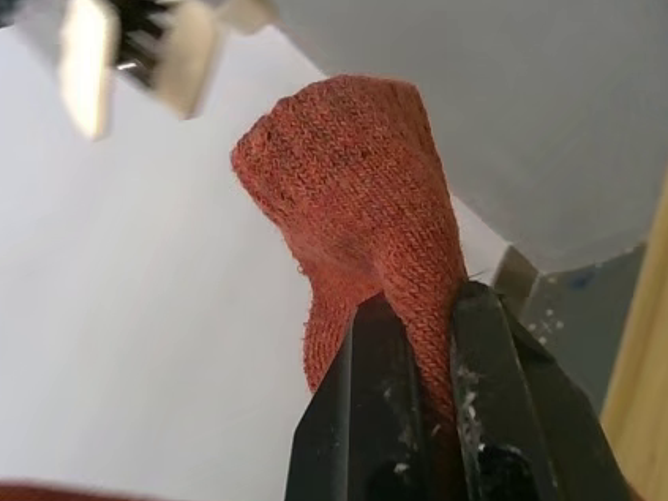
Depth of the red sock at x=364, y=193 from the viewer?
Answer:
roughly 3.6 inches
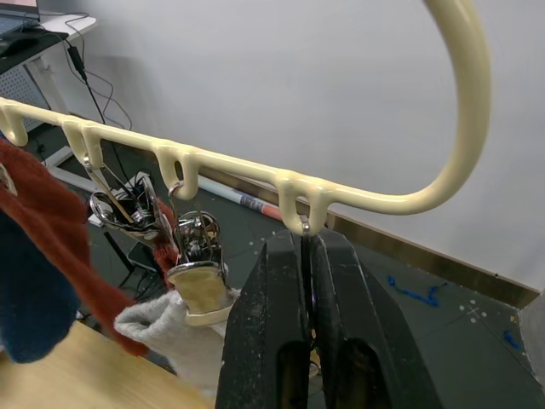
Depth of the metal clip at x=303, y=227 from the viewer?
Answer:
roughly 3.5 inches
